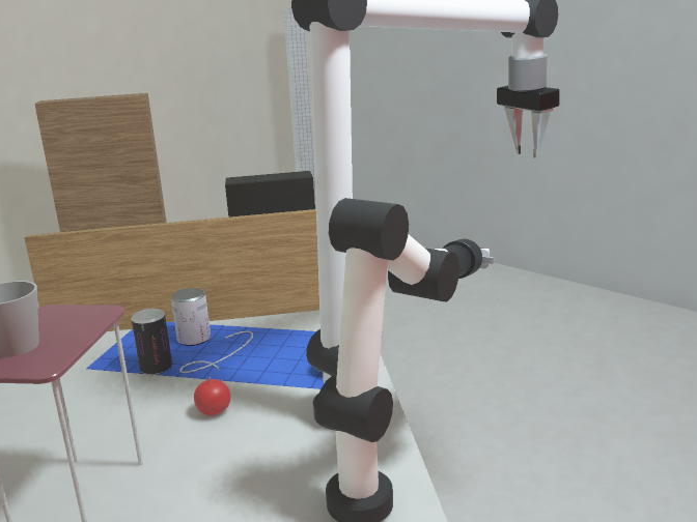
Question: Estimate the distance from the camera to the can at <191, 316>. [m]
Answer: 1.51 meters.

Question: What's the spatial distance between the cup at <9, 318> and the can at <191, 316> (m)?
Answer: 0.62 meters.

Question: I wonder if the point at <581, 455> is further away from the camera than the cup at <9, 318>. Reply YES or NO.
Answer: YES.

